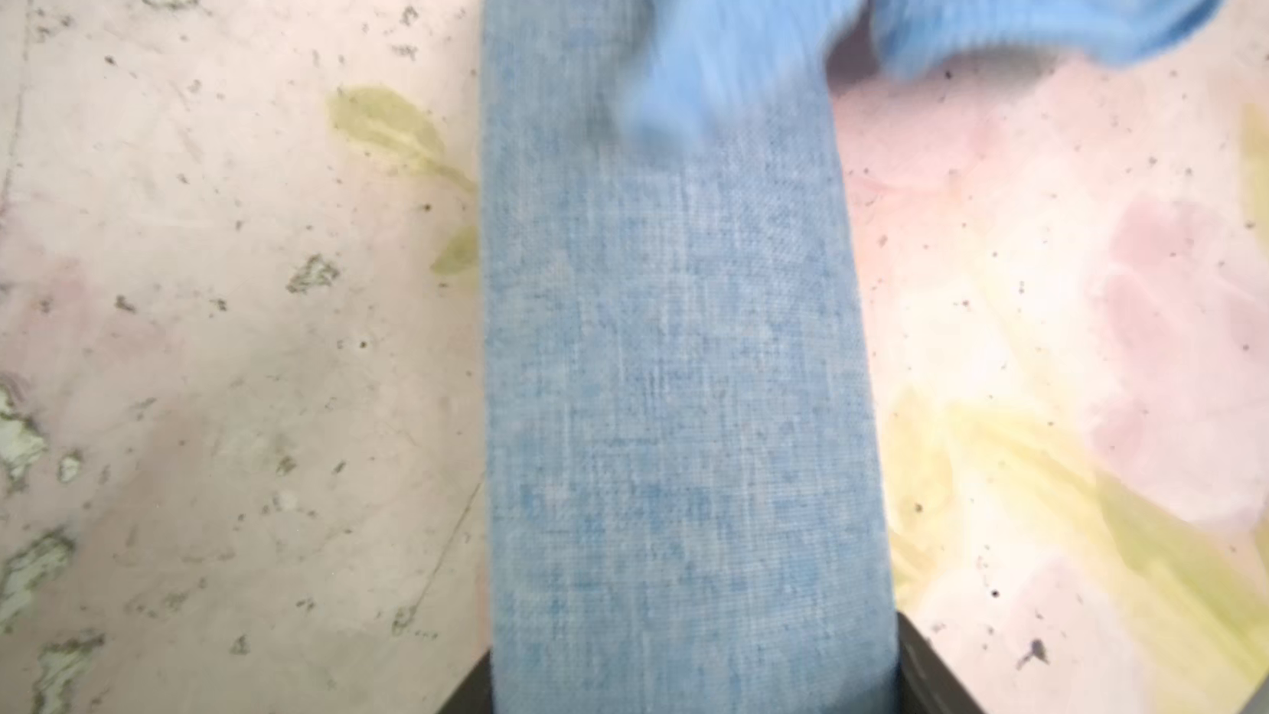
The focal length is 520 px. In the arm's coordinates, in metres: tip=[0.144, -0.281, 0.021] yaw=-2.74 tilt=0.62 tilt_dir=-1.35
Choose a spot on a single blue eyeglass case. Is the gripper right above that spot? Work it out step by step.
Single blue eyeglass case: pixel (674, 384)
Where the gripper would land: (708, 647)
Error right in the picture ≈ -0.008 m
Error up in the picture ≈ 0.043 m
Picture right, in the arm's axes = (cos(yaw), sin(yaw)) = (cos(-2.74), sin(-2.74)) = (-0.920, -0.391)
Picture up, in the arm's axes = (-sin(yaw), cos(yaw)) = (0.391, -0.920)
Move = error right * picture right + error up * picture up = -0.008 * (-0.920, -0.391) + 0.043 * (0.391, -0.920) = (0.024, -0.036) m
Target = tip + move = (0.144, -0.281) + (0.024, -0.036) = (0.168, -0.317) m
Distance to move = sqrt(0.024^2 + (-0.036)^2) = 0.043 m
Lined up (within 0.02 m)? 0.043 >= 0.02, so no
